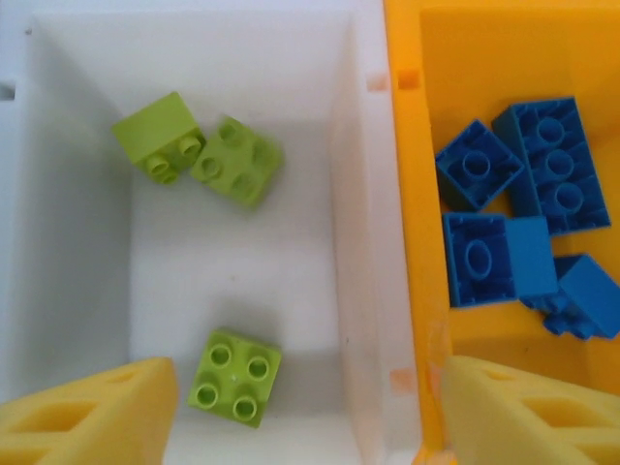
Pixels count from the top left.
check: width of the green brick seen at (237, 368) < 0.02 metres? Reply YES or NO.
NO

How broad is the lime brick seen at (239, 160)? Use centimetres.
3.2

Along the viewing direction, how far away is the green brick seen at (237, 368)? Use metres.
0.155

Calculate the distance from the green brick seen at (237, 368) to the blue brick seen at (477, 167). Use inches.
5.4

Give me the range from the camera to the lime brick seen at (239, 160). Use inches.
6.6

